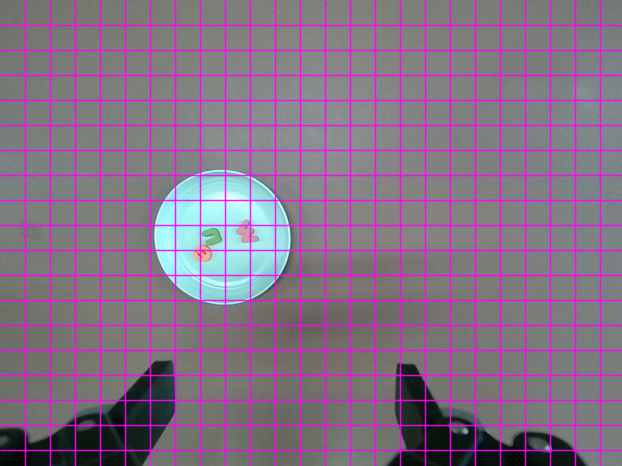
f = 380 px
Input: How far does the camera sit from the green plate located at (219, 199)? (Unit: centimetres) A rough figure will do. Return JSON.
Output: {"answer_cm": 56}
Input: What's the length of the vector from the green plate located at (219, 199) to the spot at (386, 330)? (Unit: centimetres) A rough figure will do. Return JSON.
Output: {"answer_cm": 33}
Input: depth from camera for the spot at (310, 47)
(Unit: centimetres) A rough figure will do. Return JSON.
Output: {"answer_cm": 54}
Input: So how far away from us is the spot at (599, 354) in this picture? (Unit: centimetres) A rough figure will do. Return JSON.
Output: {"answer_cm": 59}
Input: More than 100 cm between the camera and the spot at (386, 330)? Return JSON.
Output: {"answer": false}
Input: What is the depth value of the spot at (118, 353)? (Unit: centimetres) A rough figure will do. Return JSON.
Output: {"answer_cm": 60}
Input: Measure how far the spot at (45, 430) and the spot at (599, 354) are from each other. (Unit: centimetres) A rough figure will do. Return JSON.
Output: {"answer_cm": 90}
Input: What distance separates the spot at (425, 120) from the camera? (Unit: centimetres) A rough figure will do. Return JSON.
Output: {"answer_cm": 55}
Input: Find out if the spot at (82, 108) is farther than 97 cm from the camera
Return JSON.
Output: {"answer": false}
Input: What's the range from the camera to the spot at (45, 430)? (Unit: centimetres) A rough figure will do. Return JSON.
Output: {"answer_cm": 61}
